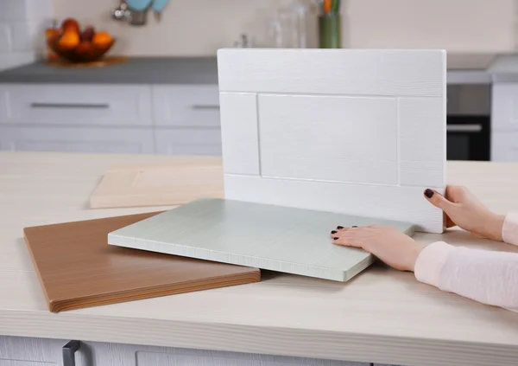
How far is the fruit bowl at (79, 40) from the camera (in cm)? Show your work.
Edges: (46, 29), (105, 53)
True size ~ 27.9 cm
Size in pixels = sqrt((105 - 46)**2 + (53 - 29)**2) = 64 px
Focal length ~ 790 px
Distance from the camera = focal length * true size / size in pixels = 790 * 27.9 / 64 = 344.4 cm
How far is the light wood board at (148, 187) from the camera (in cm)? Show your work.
Edges: (95, 187), (223, 182)
True size ~ 25.7 cm
Size in pixels = sqrt((223 - 95)**2 + (187 - 182)**2) = 128 px
Distance from the camera = focal length * true size / size in pixels = 790 * 25.7 / 128 = 158.6 cm
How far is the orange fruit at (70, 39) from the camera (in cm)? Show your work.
Edges: (58, 40), (79, 40)
True size ~ 9.0 cm
Size in pixels = 79 - 58 = 21 px
Distance from the camera = focal length * true size / size in pixels = 790 * 9.0 / 21 = 338.6 cm
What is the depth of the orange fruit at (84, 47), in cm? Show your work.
Edges: (74, 49), (92, 49)
True size ~ 7.5 cm
Size in pixels = 92 - 74 = 18 px
Distance from the camera = focal length * true size / size in pixels = 790 * 7.5 / 18 = 329.2 cm
